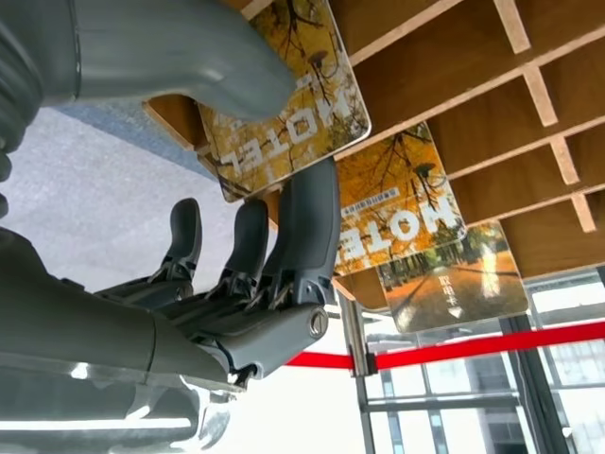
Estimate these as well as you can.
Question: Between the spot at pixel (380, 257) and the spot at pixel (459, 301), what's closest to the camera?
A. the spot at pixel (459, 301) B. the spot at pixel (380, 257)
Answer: B.

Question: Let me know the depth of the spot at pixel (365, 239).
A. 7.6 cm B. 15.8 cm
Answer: B.

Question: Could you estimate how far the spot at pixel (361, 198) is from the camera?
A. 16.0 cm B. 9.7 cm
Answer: A.

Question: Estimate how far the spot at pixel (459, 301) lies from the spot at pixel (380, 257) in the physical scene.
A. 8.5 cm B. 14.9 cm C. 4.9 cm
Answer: C.

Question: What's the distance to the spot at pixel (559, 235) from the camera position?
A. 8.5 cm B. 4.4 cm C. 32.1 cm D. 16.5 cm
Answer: D.

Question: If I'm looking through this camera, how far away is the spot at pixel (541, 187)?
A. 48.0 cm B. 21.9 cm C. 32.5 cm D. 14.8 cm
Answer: D.

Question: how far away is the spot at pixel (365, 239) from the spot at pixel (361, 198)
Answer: 1.6 cm

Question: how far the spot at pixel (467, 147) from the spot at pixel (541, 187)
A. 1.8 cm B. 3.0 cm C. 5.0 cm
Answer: B.

